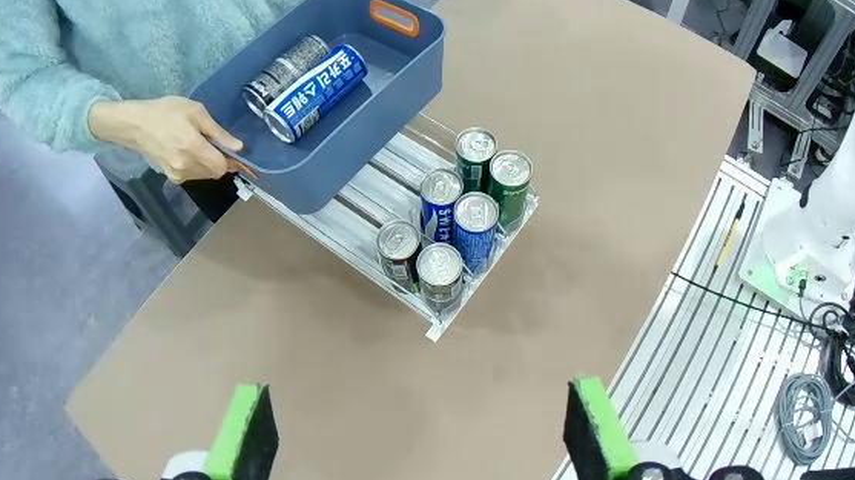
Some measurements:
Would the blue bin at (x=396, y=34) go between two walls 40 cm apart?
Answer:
yes
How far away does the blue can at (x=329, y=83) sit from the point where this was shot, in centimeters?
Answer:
62.4 cm
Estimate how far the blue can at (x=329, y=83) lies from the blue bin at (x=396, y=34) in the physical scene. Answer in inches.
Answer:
4.9 in
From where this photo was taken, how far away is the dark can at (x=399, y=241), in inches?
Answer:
25.0 in
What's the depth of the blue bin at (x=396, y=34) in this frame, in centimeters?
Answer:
68.4 cm
